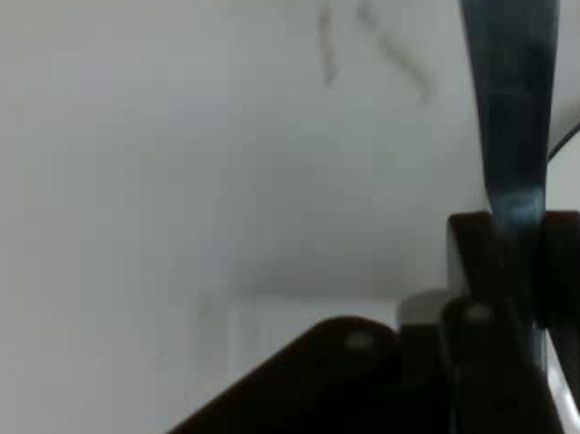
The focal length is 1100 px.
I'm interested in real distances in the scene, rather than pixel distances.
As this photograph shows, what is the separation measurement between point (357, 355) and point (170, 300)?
0.30 meters

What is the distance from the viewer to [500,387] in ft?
0.40

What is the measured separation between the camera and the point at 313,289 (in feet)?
1.36

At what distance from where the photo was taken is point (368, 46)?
402 mm

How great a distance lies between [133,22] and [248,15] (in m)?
0.05

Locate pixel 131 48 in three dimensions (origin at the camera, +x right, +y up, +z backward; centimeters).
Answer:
(-6.2, 6.7, -43.5)

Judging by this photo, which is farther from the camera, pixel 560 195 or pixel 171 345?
pixel 171 345

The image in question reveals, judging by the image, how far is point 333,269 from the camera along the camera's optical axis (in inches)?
16.24

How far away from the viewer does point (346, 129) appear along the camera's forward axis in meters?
0.41

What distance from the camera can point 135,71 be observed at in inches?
17.11

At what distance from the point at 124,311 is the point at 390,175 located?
122 millimetres

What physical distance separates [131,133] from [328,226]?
0.291 feet

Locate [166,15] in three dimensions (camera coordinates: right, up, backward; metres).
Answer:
(-0.048, 0.079, -0.429)

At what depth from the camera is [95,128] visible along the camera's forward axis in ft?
1.45

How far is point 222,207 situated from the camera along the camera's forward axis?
0.43 meters

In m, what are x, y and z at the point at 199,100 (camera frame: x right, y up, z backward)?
(-0.035, 0.045, -0.426)

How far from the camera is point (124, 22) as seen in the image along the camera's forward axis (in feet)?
1.43

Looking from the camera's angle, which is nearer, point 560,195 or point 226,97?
point 560,195

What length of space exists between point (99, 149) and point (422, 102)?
0.438ft

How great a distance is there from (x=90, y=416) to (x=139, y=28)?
0.16 metres

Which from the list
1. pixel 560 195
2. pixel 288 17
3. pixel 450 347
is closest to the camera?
pixel 450 347

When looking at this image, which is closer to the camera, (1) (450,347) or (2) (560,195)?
(1) (450,347)

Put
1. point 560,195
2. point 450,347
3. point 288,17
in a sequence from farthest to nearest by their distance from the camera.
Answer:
point 288,17 > point 560,195 > point 450,347
